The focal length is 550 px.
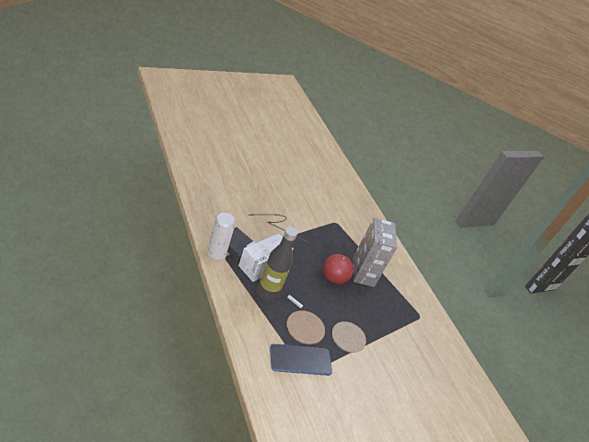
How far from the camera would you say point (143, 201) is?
2.46 meters

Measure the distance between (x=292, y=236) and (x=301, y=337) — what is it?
0.27 m

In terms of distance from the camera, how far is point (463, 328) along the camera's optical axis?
245.2cm

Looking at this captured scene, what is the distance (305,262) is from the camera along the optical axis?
5.130 ft

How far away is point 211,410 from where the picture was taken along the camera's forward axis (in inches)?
72.44

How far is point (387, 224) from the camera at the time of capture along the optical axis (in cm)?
152.4

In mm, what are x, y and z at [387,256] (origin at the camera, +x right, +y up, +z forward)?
(249, -95, 1488)

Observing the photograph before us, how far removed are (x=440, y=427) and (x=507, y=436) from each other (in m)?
0.17

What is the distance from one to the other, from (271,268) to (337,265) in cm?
22.2

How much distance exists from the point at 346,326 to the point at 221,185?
593 mm

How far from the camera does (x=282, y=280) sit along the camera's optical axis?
1.38 meters

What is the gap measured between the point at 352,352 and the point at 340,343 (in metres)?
0.04

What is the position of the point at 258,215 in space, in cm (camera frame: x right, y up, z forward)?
(-11.0, 1.8, 165.2)

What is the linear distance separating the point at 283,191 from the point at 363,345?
590mm

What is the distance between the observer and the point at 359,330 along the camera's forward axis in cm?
143.7

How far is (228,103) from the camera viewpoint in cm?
205.7

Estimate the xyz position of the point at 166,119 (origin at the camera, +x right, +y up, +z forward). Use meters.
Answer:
(-0.442, 0.350, 1.877)

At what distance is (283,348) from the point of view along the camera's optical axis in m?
1.32
